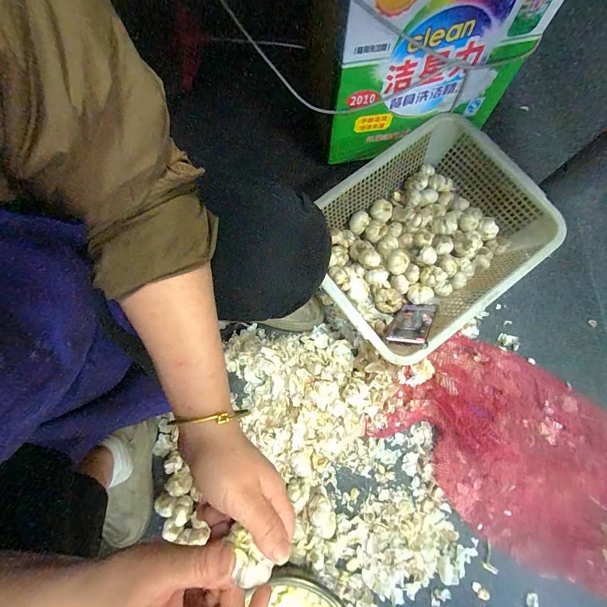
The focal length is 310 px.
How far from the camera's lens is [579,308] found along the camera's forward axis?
721 mm

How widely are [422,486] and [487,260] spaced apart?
0.512 metres

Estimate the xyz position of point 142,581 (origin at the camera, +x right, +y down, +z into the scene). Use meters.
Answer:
(-0.107, 0.185, 0.203)

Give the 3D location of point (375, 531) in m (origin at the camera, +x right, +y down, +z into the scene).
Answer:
(0.148, 0.467, 0.626)

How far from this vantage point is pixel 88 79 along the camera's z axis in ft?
0.494

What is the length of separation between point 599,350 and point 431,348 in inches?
18.19

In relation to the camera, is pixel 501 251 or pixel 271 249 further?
pixel 501 251

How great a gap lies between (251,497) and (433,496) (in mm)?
579

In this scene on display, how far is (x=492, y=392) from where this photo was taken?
669 mm

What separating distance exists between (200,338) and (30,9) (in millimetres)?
197

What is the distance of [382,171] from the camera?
26.30 inches

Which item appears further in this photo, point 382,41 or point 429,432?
point 429,432

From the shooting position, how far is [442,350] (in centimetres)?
68.2

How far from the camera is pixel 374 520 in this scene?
24.91 inches

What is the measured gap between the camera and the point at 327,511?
613 mm

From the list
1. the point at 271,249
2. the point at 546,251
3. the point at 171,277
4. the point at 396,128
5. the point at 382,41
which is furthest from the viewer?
the point at 396,128

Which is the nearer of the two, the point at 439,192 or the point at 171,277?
the point at 171,277

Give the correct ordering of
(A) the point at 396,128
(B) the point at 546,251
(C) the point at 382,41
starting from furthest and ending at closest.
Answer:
(A) the point at 396,128
(B) the point at 546,251
(C) the point at 382,41

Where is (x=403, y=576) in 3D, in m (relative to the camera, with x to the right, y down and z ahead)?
(0.199, 0.546, 0.611)

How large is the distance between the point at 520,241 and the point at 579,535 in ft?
1.974

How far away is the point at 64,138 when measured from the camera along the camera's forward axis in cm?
15.1

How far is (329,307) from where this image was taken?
2.349 feet

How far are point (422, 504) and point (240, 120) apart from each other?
919 millimetres
